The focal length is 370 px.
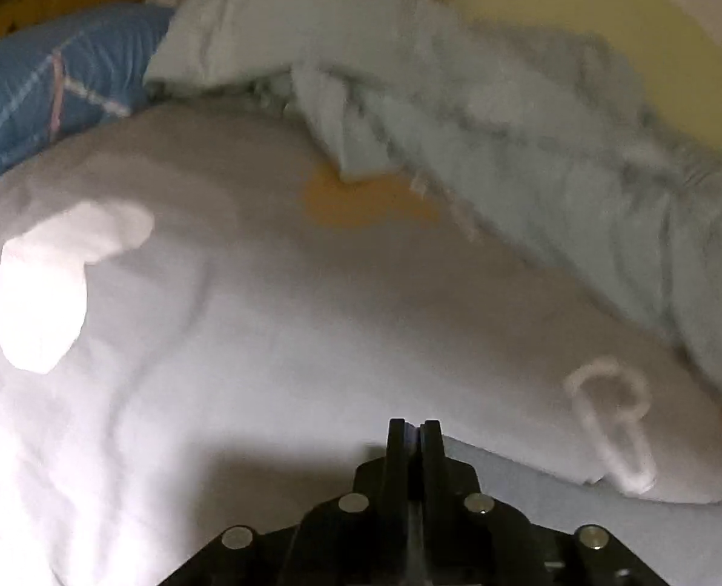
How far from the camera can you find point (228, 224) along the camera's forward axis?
0.24 m

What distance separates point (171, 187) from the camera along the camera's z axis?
0.813ft

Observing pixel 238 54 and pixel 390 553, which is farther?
pixel 238 54

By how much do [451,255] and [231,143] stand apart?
0.23 m

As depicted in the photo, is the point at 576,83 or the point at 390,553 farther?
the point at 576,83

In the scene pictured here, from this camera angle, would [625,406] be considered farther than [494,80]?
No

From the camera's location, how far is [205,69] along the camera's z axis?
0.32 m

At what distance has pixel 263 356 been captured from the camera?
0.18m

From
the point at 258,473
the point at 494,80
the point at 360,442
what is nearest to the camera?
the point at 258,473

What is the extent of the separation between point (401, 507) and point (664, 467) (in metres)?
0.30

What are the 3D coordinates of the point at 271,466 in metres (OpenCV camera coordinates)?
(-0.040, 0.072, 0.142)

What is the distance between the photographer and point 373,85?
351 mm

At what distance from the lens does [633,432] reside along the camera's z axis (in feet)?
0.77

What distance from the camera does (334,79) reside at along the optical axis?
0.33 m

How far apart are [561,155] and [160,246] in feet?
1.36

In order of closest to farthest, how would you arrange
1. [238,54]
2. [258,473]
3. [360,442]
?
[258,473], [360,442], [238,54]

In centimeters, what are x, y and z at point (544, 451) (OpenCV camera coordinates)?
(11.3, 9.8, 19.5)

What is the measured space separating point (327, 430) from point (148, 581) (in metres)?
0.11

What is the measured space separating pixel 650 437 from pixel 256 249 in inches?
14.00

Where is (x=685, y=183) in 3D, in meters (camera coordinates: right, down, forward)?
(0.617, -0.241, 0.499)

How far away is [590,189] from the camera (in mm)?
360

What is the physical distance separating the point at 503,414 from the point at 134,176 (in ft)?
1.04

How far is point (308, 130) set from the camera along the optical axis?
38.2 cm
